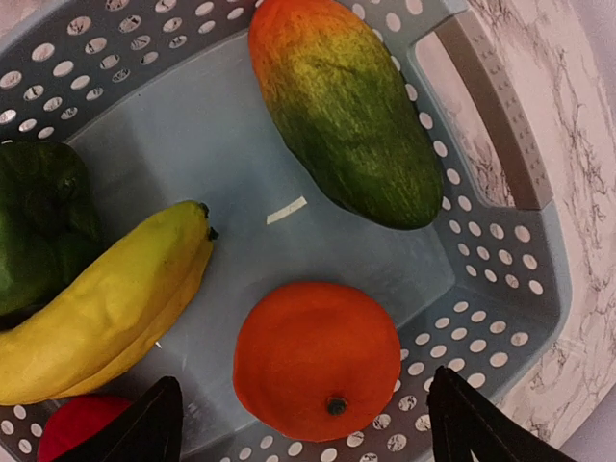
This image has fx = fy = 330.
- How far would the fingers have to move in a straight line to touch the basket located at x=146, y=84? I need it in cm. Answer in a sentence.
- From the fingertips, the distance to the basket located at x=146, y=84 comes to 15.4 cm.
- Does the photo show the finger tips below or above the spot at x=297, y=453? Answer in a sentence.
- The finger tips appear above the spot at x=297, y=453 in the photo.
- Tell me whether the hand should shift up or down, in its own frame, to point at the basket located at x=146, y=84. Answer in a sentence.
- For pointing at the basket located at x=146, y=84, the required vertical shift in the tool frame is up.
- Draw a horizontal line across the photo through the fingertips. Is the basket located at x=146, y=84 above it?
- Yes.
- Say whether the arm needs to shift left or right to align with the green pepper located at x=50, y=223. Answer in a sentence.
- The side of the gripper that the green pepper located at x=50, y=223 is on is the left.
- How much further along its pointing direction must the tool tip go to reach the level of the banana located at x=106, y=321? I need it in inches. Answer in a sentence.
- Along the tool axis, the banana located at x=106, y=321 sits beyond the tool tip by 0.5 in.
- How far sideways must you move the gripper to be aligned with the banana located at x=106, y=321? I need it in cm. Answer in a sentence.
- Taken left-right from the claw, the banana located at x=106, y=321 is located 6.7 cm left.
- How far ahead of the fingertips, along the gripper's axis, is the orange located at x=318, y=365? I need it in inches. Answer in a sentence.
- For the fingertips to be even with the orange located at x=318, y=365, the arm must advance 0.8 in.
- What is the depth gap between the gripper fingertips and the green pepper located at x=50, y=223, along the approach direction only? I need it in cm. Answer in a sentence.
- The approach depth from the fingertips to the green pepper located at x=50, y=223 is about 3.0 cm.
